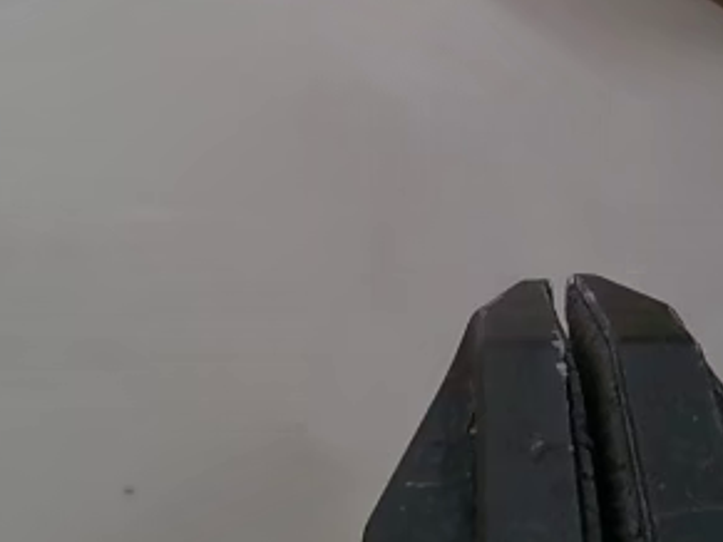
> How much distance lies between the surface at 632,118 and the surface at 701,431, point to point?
10.2 centimeters
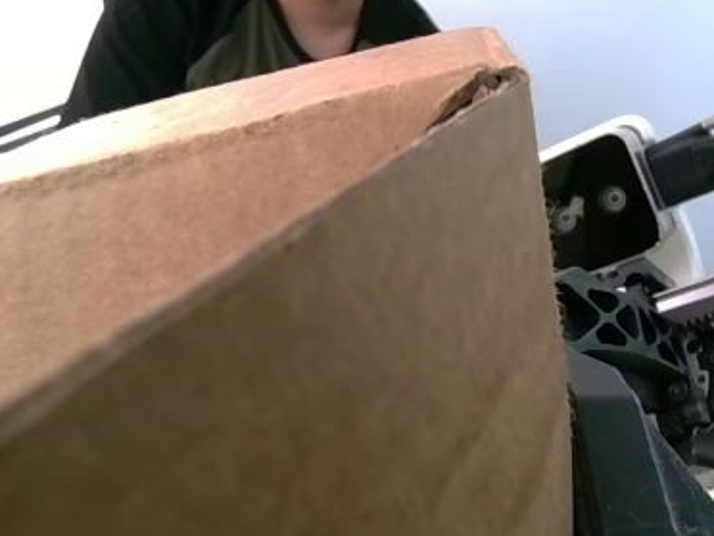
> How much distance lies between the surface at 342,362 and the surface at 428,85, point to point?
2.7 centimeters
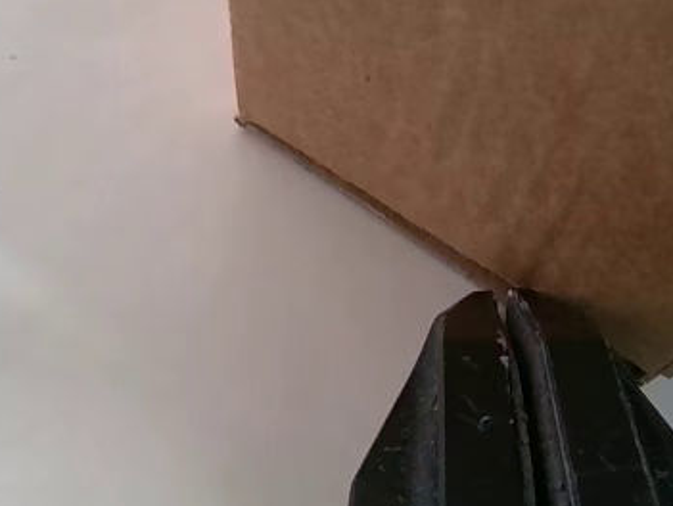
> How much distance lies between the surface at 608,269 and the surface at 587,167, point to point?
1.3 centimeters
